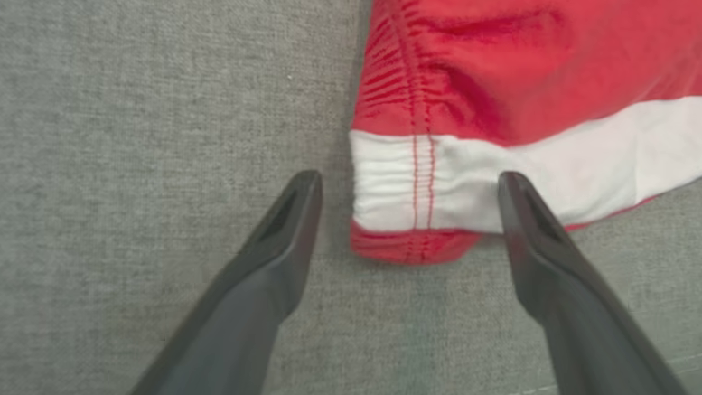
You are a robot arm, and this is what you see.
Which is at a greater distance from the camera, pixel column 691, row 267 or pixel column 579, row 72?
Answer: pixel column 691, row 267
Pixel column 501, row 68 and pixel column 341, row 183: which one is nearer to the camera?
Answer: pixel column 501, row 68
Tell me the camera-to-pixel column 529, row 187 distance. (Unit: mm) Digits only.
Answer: 91
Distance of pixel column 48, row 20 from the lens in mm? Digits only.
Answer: 110
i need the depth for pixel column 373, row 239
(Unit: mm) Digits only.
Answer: 101
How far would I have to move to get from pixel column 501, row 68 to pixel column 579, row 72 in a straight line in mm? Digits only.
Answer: 32
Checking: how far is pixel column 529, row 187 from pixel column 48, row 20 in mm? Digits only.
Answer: 122
